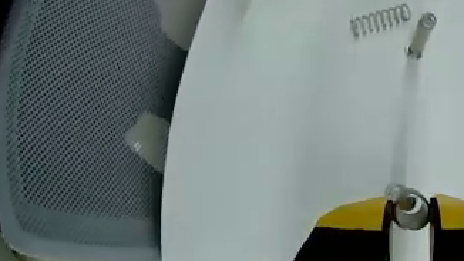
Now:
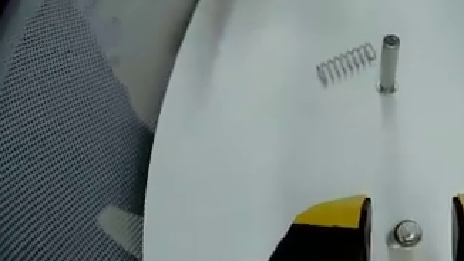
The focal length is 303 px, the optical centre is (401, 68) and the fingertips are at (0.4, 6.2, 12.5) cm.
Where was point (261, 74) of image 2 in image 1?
[294, 19]
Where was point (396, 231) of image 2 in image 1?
[397, 197]
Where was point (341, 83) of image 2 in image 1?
[372, 39]
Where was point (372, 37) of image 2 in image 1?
[409, 0]
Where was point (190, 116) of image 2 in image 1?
[220, 53]
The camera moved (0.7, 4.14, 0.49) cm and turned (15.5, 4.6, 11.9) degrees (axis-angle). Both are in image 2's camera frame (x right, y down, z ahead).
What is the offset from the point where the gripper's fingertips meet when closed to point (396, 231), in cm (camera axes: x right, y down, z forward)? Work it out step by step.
In image 1: (397, 197)
Lens distortion: too large to triangulate
Estimated depth ≈ 17.4 cm
Right of the camera ≈ -0.3 cm
Down from the camera ≈ 10.5 cm
Offset = (right, down, depth) - fingertips = (-0.3, 10.5, 17.4) - (0.4, 6.2, 12.5) = (-0.7, 4.3, 4.9) cm
Between the fingers? no
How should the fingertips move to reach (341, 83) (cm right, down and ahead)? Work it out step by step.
In image 1: (372, 39)
Lens distortion: small
Without the rotation = (372, 39) rotated by (-15.5, -4.6, -11.9) degrees = (350, 131)
Disparity in y = 131 - 83 = 48 px
Pixels from centre = 131 - 68 = 63 px
Depth = (focal length × move down - pixels from centre × move ahead) / disparity = (303 × 4.14 - 63 × 0.49) / 48 = (1254.42 - 30.87) / 48 = 1223.55 / 48 = 25.5 cm
Right of the camera = (x - centre x) × depth / focal length = (341 - 401) × 25.5 / 303 = -5.0 cm
Down from the camera = (y - centre y) × depth / focal length = (83 - 68) × 25.5 / 303 = 1.3 cm
Offset = (right, down, depth) - fingertips = (-5.0, 1.3, 25.5) - (0.4, 6.2, 12.5) = (-5.4, -4.9, 13.0) cm
Between the fingers? no
